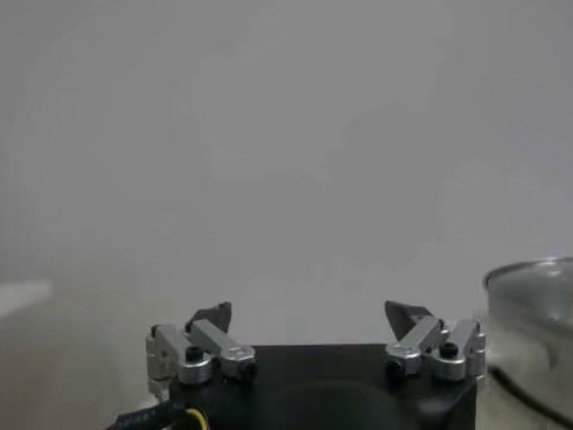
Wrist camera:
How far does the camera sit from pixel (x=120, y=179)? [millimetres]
665

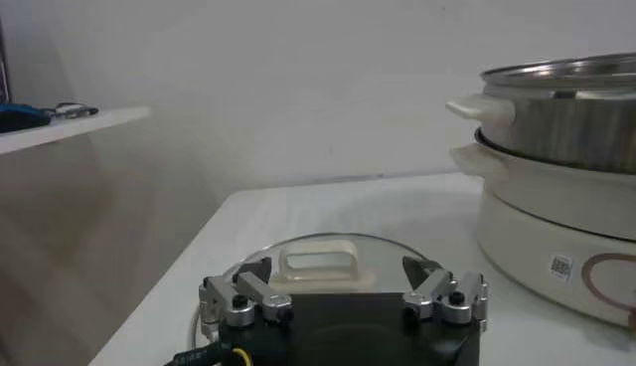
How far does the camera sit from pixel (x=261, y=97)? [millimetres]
711

